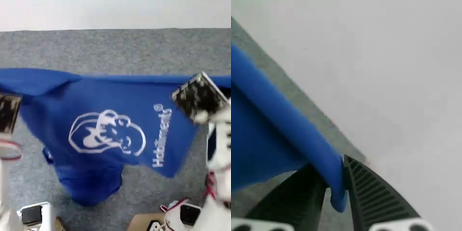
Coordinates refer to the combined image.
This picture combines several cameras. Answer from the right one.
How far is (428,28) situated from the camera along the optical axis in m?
0.435

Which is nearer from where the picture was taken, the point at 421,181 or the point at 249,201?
the point at 249,201

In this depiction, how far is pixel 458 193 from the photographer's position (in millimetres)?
529

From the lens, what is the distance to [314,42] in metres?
0.502

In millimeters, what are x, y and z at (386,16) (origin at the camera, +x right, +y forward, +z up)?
(81, 439, 201)

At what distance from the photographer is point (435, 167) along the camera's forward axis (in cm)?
57.8

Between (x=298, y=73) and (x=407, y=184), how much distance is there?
1.396ft

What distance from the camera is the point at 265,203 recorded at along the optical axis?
0.282 ft

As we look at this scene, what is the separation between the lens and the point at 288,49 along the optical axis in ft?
1.718

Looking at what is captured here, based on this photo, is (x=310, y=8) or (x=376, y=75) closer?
(x=310, y=8)

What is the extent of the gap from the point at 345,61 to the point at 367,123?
0.694ft

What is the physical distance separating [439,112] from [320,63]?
33.6 cm

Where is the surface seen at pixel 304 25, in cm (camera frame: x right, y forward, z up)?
(-9.1, 47.9, 19.6)

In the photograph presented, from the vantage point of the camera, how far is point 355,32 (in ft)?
1.550

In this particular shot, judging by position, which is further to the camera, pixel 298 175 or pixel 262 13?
pixel 262 13

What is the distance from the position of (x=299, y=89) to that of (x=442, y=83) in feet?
1.178

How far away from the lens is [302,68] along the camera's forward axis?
0.557m
